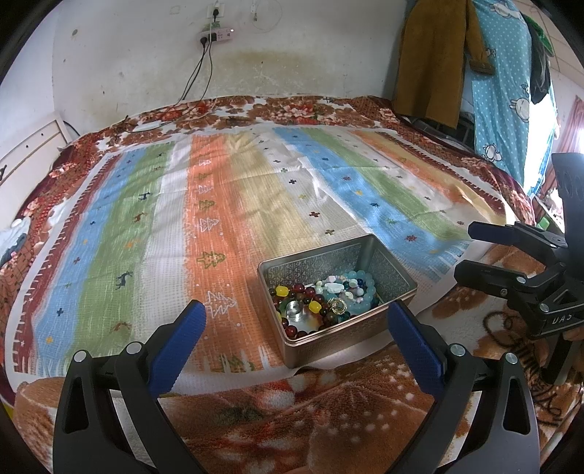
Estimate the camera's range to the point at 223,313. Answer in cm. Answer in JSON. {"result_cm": 24.2}
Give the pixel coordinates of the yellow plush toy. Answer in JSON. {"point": null}
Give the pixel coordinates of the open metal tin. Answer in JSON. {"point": [335, 328]}
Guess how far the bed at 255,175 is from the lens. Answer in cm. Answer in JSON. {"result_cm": 50.2}
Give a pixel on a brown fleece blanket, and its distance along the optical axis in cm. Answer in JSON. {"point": [292, 412], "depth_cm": 10.8}
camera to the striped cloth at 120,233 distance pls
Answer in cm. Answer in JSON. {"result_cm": 32.3}
